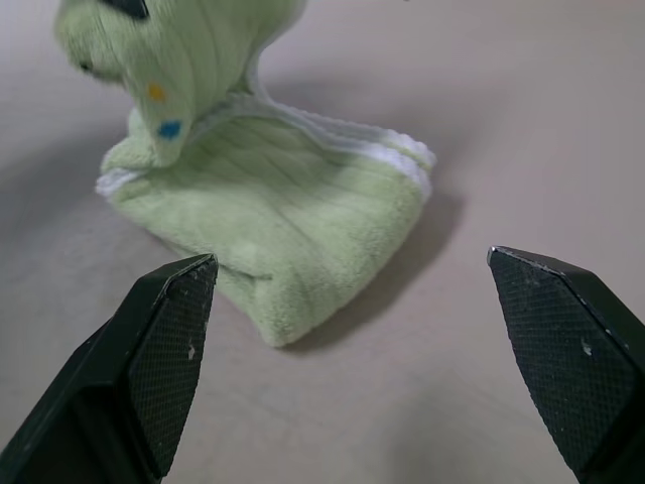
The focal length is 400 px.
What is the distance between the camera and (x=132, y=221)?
0.21 m

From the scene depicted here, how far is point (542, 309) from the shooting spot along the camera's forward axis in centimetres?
8.0

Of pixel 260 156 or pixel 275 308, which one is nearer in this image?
pixel 275 308

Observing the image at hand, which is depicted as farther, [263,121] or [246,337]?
[263,121]

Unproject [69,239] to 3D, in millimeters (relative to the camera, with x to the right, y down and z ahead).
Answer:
(-134, -1, 213)

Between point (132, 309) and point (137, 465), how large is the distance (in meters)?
0.03

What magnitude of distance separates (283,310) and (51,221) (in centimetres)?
15.6

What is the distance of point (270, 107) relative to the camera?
239 mm

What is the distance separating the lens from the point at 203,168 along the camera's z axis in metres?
0.21

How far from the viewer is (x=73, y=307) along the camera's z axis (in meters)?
0.19

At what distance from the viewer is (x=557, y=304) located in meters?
0.07

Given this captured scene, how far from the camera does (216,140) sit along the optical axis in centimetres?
22.7

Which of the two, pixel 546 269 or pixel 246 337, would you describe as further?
pixel 246 337

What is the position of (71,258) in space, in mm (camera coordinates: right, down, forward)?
(-128, 9, 205)

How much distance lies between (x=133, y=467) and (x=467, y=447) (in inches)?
4.26

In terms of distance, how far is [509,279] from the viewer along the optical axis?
0.09m

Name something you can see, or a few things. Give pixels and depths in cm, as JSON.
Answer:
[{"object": "folded towel", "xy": [293, 222], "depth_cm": 18.7}]

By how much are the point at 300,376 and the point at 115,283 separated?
0.10 m
